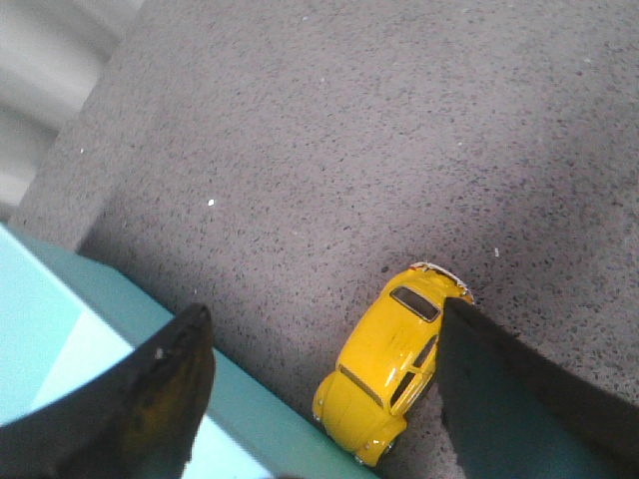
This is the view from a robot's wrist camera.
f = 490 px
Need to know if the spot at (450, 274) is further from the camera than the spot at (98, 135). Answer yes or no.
no
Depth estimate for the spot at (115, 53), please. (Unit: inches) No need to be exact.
approx. 19 inches
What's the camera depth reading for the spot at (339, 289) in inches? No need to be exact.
approx. 12 inches
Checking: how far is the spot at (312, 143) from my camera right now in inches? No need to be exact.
approx. 14 inches
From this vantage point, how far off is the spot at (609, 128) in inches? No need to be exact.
approx. 10 inches
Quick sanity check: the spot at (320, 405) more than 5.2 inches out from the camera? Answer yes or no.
yes
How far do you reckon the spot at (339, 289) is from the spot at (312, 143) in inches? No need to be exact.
approx. 4 inches
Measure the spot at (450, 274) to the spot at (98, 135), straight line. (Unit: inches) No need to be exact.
approx. 14 inches
